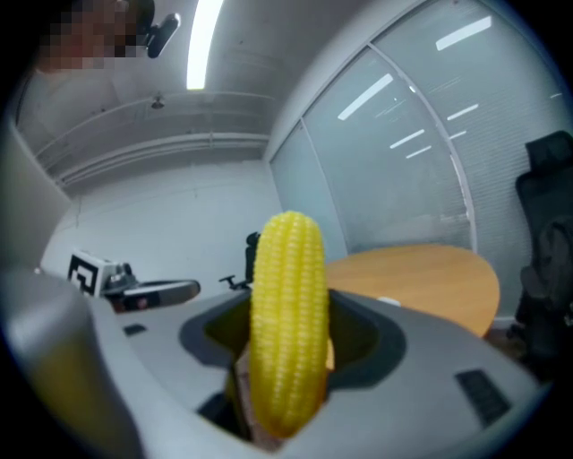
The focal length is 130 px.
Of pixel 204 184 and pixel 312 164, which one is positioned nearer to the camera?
pixel 312 164

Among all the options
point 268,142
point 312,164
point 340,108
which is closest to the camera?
point 340,108

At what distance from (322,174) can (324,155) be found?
7.86 inches

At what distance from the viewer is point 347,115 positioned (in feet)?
3.060

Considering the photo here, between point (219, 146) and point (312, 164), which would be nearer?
point (312, 164)

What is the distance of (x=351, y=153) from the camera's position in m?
1.035

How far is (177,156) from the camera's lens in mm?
1828

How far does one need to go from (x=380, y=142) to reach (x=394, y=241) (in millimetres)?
769

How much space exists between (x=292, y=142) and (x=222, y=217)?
5.027ft

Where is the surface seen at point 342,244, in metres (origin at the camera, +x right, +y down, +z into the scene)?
(0.574, 0.198, 1.378)

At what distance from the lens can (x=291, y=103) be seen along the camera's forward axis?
1447mm

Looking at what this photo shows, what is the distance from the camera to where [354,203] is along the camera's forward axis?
114.9 cm

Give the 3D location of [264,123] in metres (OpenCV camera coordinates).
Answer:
(-0.455, -1.922, 2.150)

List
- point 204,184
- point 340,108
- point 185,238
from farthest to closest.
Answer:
point 204,184
point 185,238
point 340,108

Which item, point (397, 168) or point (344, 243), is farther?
point (344, 243)

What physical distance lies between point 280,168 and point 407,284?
2.126 meters

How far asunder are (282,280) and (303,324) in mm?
37

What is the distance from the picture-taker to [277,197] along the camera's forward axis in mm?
2409

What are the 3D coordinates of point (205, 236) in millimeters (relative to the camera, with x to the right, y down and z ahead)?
(-1272, 159, 1862)

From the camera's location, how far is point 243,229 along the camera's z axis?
84.09 inches

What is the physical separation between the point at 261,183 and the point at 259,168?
1.094ft

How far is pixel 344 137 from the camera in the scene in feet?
3.424

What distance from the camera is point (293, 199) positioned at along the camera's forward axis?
1990mm
